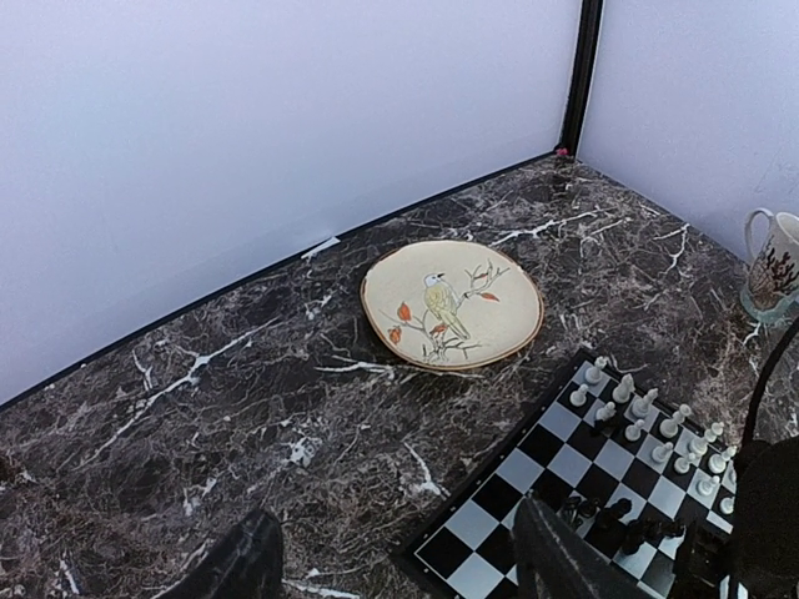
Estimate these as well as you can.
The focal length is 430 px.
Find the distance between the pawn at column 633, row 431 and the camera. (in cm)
34.0 cm
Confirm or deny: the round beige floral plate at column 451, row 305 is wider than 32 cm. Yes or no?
No
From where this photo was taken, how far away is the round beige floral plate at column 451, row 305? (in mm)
476 mm
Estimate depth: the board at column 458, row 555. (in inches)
11.1 in
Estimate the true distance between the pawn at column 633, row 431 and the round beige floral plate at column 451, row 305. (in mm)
237 mm
